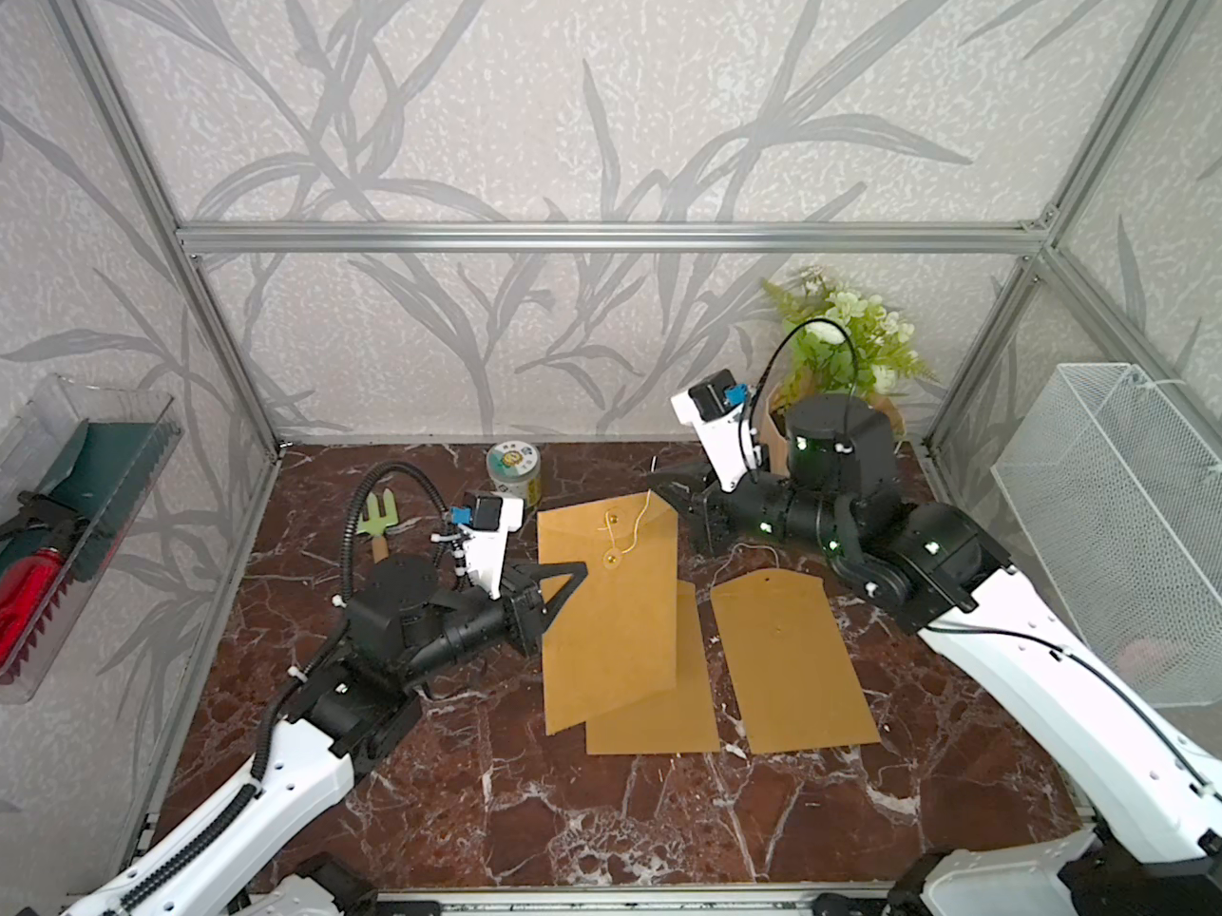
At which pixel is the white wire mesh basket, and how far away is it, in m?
(1192, 599), 0.622 m
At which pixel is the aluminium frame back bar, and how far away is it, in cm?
(966, 238), 95.5 cm
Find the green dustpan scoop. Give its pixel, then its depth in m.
(77, 516), 0.678 m
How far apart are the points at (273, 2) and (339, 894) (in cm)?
92.8
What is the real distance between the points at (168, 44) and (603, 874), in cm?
106.8
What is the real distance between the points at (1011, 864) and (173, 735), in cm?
97.4
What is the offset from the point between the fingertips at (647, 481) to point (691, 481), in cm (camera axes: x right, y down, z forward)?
3.0, 0.2, -7.0
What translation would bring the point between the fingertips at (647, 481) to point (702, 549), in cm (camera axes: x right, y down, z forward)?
3.8, 6.0, -7.9
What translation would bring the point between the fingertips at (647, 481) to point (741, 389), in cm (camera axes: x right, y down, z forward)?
5.9, -6.8, -12.4
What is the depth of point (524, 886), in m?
0.787
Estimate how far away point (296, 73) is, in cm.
82.2
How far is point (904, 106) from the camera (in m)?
0.860
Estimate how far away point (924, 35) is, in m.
0.799
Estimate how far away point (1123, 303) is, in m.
0.861
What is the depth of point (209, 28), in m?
0.784
